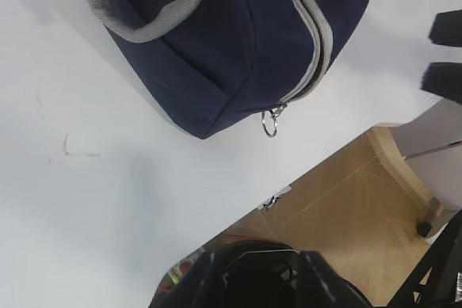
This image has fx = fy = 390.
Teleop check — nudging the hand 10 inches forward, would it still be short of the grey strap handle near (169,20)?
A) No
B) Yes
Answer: A
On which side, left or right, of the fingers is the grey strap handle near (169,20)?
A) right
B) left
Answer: B
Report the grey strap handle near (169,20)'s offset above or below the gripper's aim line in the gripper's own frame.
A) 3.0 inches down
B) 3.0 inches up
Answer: B
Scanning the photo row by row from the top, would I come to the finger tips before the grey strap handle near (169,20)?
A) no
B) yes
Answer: A
